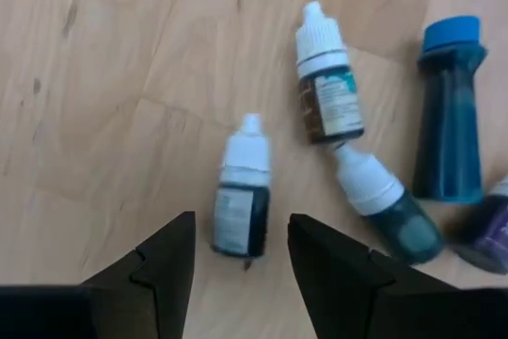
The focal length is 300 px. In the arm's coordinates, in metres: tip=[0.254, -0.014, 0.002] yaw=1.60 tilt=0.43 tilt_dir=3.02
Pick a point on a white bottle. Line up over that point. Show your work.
White bottle: at (244, 189)
Where the gripper would land: (240, 223)
Offset right in the picture ~ -0.001 m
Offset up in the picture ~ 0.012 m
Picture right, in the arm's axes = (cos(yaw), sin(yaw)) = (cos(1.60), sin(1.60)) = (-0.029, 1.000)
Picture up, in the arm's axes = (-sin(yaw), cos(yaw)) = (-1.000, -0.029)
Move = offset right * picture right + offset up * picture up = -0.001 * (-0.029, 1.000) + 0.012 * (-1.000, -0.029) = (-0.012, -0.001) m
Goal = tip + move = (0.254, -0.014) + (-0.012, -0.001) = (0.242, -0.015) m
Distance to move = sqrt((-0.012)**2 + (-0.001)**2) = 0.012 m
Lined up to begin with (within 0.02 m)? 0.012 < 0.02, so yes
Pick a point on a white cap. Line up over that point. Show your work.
White cap: at (373, 188)
Where the gripper would land: (240, 223)
Offset right in the picture ~ 0.040 m
Offset up in the picture ~ 0.012 m
Picture right, in the arm's axes = (cos(yaw), sin(yaw)) = (cos(1.60), sin(1.60)) = (-0.029, 1.000)
Picture up, in the arm's axes = (-sin(yaw), cos(yaw)) = (-1.000, -0.029)
Move = offset right * picture right + offset up * picture up = 0.040 * (-0.029, 1.000) + 0.012 * (-1.000, -0.029) = (-0.013, 0.040) m
Goal = tip + move = (0.254, -0.014) + (-0.013, 0.040) = (0.241, 0.026) m
Distance to move = sqrt((-0.013)**2 + 0.040**2) = 0.042 m
Lined up to begin with (within 0.02 m)? 0.042 >= 0.02, so no
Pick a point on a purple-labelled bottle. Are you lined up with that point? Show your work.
Purple-labelled bottle: at (483, 236)
Where the gripper would land: (240, 223)
Offset right in the picture ~ 0.081 m
Offset up in the picture ~ -0.004 m
Picture right, in the arm's axes = (cos(yaw), sin(yaw)) = (cos(1.60), sin(1.60)) = (-0.029, 1.000)
Picture up, in the arm's axes = (-sin(yaw), cos(yaw)) = (-1.000, -0.029)
Move = offset right * picture right + offset up * picture up = 0.081 * (-0.029, 1.000) + (-0.004) * (-1.000, -0.029) = (0.002, 0.081) m
Goal = tip + move = (0.254, -0.014) + (0.002, 0.081) = (0.256, 0.067) m
Distance to move = sqrt(0.002**2 + 0.081**2) = 0.081 m
Lined up (within 0.02 m)? 0.081 >= 0.02, so no
